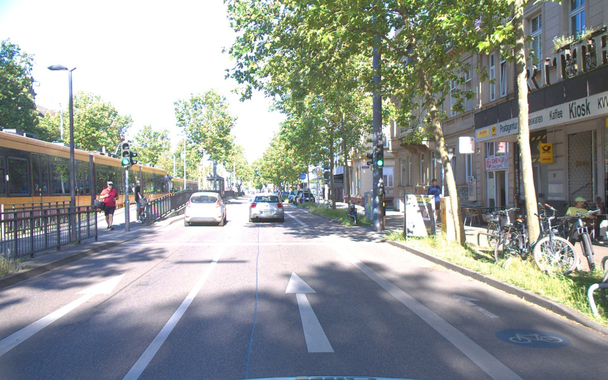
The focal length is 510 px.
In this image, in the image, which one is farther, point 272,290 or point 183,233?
point 183,233

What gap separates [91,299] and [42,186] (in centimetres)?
1458

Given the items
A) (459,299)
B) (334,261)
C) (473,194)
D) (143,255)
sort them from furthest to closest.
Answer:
1. (473,194)
2. (143,255)
3. (334,261)
4. (459,299)

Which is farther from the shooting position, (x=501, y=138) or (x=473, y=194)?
(x=473, y=194)

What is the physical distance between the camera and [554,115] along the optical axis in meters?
14.6

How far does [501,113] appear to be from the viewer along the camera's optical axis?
17.7m

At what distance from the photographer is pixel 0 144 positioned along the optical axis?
16705 mm

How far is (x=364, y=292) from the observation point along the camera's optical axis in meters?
7.76

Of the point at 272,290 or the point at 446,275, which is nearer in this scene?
the point at 272,290

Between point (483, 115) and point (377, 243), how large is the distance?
23.4 ft

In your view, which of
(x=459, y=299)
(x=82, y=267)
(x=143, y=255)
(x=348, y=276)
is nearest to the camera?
(x=459, y=299)

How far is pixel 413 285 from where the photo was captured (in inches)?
331

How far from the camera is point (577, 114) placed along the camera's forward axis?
13.6 meters

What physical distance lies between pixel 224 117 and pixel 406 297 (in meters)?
42.2

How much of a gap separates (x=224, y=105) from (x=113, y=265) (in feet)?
133

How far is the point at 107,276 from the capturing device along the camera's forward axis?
9.17 metres

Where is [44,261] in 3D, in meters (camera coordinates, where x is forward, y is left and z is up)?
(10.19, 5.27, -1.41)

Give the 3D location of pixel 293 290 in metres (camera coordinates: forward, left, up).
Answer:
(7.93, 0.23, -1.53)

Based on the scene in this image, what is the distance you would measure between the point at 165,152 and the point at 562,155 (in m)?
68.8

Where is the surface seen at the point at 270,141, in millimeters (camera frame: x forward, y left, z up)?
(76504, 5782, 6551)

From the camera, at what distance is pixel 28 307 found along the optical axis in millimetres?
6536

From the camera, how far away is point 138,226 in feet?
72.6

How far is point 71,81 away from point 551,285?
40.4 ft
